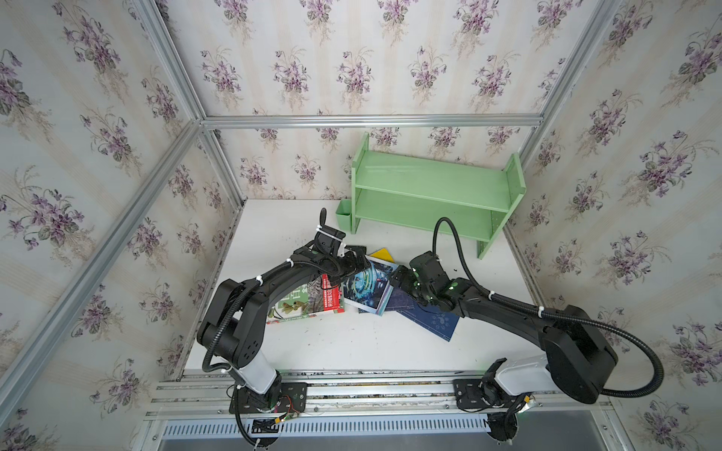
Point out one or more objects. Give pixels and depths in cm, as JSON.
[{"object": "aluminium frame horizontal bar", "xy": [317, 121], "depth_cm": 101.8}]
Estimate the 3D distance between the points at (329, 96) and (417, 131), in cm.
35.8
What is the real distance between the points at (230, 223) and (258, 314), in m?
0.870
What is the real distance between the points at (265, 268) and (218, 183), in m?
0.743
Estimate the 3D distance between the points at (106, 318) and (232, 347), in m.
0.406
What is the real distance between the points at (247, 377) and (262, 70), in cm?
89.9
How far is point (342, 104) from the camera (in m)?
0.990
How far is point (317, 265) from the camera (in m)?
0.646
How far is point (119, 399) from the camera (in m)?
0.648
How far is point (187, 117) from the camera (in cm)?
91.3
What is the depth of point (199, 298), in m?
0.968
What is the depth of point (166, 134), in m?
0.821
